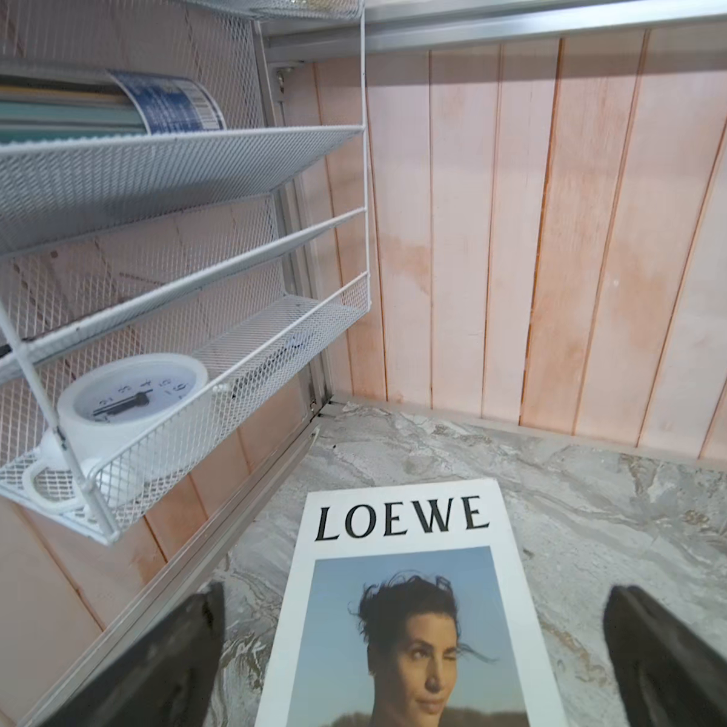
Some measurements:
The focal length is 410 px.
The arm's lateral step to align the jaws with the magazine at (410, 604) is 0.1 inches to the left.
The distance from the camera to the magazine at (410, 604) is 10.7 inches.
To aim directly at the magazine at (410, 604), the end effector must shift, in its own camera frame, down.
